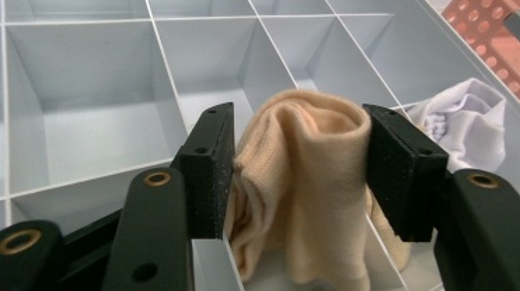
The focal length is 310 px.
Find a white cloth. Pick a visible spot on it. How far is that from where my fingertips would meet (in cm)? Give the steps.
Where the fingertips would meet: pixel (293, 143), depth ≈ 11.4 cm
White cloth: pixel (463, 123), depth ≈ 17.4 cm
Forward = object depth - fingertip depth = 17.4 - 11.4 = 6.0 cm
Right of the fingertips ≈ 10.3 cm
Down from the fingertips ≈ -0.7 cm
Total distance = sqrt(forward^2 + right^2 + down^2) = sqrt(6.0^2 + 10.3^2 + (-0.7)^2) = 11.9 cm
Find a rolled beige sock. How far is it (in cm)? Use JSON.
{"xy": [307, 186], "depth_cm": 9.9}
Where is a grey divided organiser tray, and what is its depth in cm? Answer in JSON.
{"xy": [76, 60], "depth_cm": 15.8}
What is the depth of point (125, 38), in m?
0.158
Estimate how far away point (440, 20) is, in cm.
20.9
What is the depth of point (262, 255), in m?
0.150
